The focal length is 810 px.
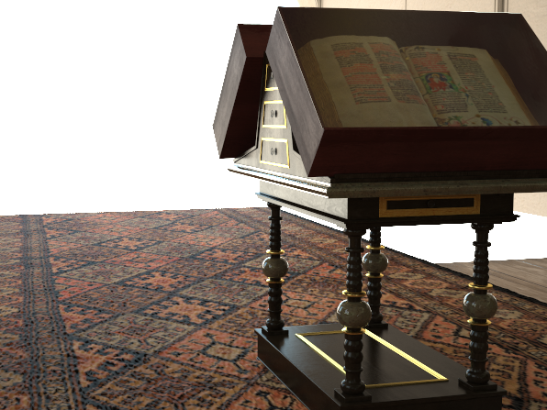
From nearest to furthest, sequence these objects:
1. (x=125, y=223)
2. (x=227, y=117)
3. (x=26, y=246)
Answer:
1. (x=227, y=117)
2. (x=26, y=246)
3. (x=125, y=223)

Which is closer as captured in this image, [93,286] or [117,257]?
[93,286]

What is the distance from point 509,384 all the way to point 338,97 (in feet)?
6.87

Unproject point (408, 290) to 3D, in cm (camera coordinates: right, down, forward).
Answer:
(112, 71, 689)

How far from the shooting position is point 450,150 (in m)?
3.45

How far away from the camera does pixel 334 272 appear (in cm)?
762

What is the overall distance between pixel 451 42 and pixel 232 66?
1.24m

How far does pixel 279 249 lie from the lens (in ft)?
15.7

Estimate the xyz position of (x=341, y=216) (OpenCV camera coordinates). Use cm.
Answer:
(30, 5, 361)

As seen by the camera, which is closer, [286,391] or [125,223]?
[286,391]

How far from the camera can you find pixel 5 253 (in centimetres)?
850

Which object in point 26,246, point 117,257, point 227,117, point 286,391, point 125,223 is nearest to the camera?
point 286,391

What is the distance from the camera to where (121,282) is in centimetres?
705

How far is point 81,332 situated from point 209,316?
0.96 meters

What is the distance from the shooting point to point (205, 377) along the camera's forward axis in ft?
14.9

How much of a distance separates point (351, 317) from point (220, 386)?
109cm

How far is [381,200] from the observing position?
359 centimetres

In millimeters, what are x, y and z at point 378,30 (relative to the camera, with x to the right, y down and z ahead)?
(472, -788, 3720)

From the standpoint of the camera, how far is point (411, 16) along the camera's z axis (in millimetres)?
3850

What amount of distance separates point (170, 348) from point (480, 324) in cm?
205

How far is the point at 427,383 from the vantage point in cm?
396

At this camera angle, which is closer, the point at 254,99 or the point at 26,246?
the point at 254,99

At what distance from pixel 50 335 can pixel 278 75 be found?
2.66 metres
